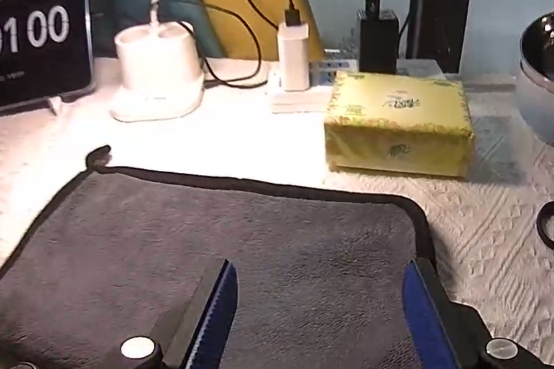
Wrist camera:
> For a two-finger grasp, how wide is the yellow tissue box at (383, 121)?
Approx. 12 centimetres
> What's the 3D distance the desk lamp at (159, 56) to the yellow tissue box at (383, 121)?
Approx. 26 centimetres
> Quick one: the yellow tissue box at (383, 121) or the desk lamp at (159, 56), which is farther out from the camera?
The desk lamp
